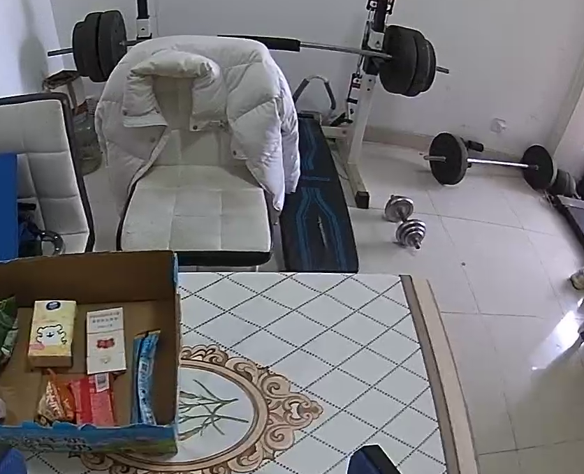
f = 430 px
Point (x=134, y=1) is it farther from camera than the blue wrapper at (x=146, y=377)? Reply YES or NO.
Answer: YES.
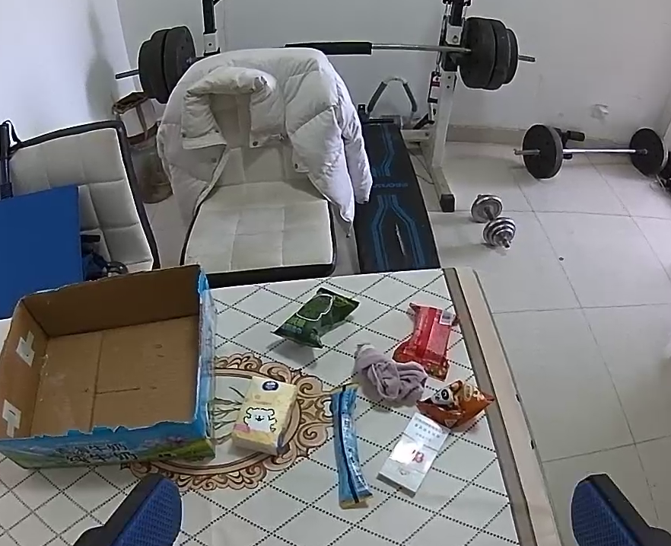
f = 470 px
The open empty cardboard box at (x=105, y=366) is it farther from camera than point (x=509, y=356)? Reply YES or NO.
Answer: NO.
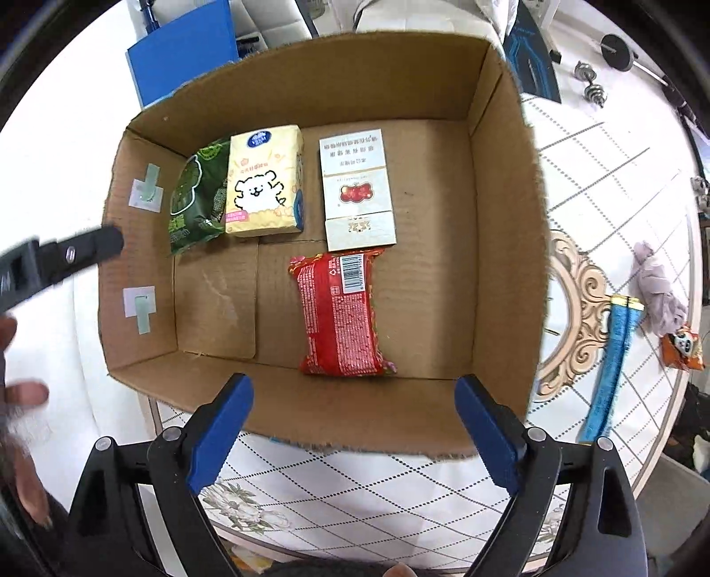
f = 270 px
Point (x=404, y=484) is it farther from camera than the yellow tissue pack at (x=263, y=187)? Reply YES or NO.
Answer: YES.
